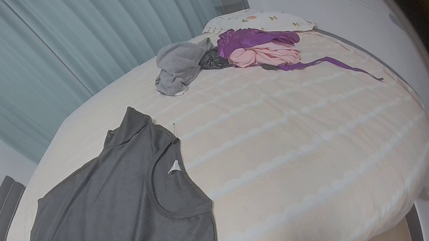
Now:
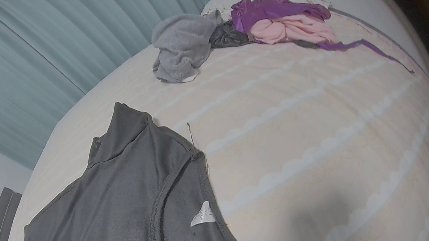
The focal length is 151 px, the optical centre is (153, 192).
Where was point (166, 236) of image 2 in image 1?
[155, 181]
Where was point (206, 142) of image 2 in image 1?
[182, 134]
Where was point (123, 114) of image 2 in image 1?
[132, 115]
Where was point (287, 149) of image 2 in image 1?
[226, 136]
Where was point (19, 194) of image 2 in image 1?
[20, 183]
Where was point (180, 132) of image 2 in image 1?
[168, 128]
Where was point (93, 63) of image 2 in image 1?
[103, 66]
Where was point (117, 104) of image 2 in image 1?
[129, 108]
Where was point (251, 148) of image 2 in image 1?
[206, 137]
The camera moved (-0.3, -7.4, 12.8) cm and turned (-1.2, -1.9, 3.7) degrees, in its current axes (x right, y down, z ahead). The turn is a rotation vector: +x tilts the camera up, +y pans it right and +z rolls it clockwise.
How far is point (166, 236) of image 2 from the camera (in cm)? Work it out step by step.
Match in image 1: (155, 181)
Lens distortion: small
Corrected for the turn = (155, 181) rotated by (1.2, 1.9, -3.7) degrees = (159, 178)
Parallax in y = 178 − 236 = -58 px
Pixels from centre = 178 − 192 = -14 px
Depth = (focal length × move down − pixels from centre × move ahead) / parallax = (151 × (-7.4) − (-14) × 12.8) / (-58) = (-1117.4 − (-179.2)) / (-58) = -938.2 / (-58) = 16.2 cm
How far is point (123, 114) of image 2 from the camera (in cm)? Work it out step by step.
Match in image 1: (132, 115)
Lens distortion: too large to triangulate
Depth by eye ≈ 25.5 cm
